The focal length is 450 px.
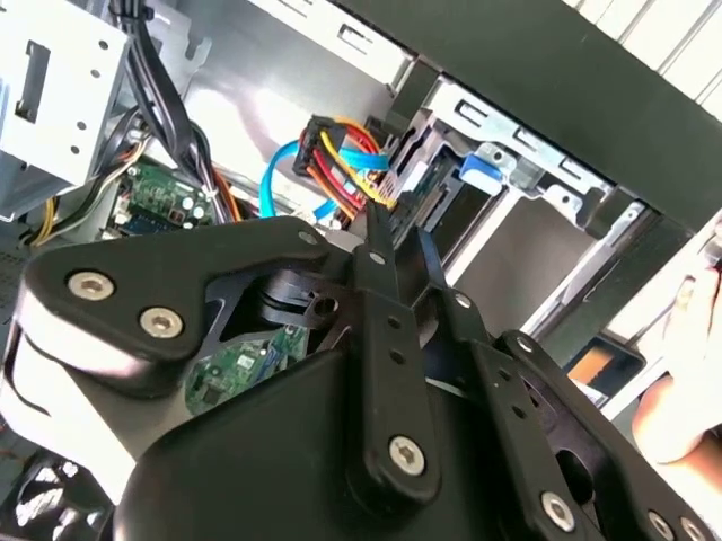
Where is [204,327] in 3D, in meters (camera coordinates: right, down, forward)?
(-0.026, 0.010, 0.075)

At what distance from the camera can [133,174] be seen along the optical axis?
31.4cm

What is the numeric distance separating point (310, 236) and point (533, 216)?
19.9cm

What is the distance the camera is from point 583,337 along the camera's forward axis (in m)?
0.20

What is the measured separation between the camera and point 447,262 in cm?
20.3

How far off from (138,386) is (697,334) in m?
0.44

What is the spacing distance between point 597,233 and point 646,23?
0.20 meters

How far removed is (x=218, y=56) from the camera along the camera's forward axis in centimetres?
29.7

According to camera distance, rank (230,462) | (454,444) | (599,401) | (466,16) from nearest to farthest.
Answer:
1. (230,462)
2. (454,444)
3. (466,16)
4. (599,401)

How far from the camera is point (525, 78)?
5.79 inches

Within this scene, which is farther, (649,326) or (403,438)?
(649,326)

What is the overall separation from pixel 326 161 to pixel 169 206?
199mm

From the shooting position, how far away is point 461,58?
5.67 inches

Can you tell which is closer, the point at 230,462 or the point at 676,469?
the point at 230,462

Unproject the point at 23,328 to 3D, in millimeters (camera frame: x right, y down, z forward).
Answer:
(-51, 9, 67)

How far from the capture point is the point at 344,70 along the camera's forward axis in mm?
303

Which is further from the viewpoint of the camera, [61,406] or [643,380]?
[643,380]

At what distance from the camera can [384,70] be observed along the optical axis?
0.489 feet

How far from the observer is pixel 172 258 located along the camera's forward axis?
8.3cm

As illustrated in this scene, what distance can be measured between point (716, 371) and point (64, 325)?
0.48 m

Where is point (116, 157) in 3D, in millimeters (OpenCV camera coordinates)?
(-156, -71, 284)

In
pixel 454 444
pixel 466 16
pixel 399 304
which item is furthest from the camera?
pixel 466 16

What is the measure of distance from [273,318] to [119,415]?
0.05 m
